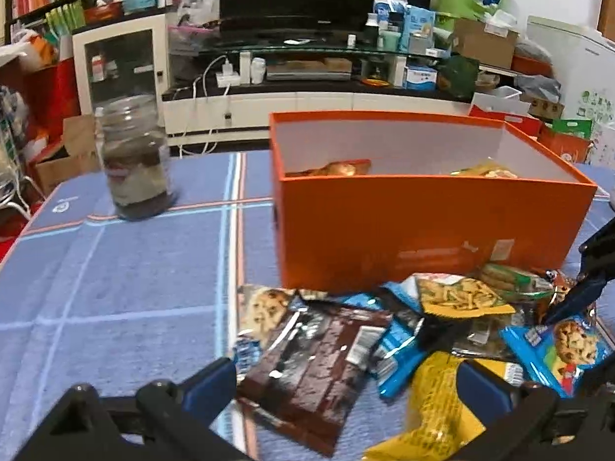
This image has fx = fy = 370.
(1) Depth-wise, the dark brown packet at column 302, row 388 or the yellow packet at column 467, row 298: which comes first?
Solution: dark brown packet
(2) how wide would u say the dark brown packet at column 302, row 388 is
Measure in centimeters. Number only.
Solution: 5.9
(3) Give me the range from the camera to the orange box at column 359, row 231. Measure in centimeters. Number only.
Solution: 25.8
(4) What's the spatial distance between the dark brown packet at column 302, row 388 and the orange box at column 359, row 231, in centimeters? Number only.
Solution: 11.5
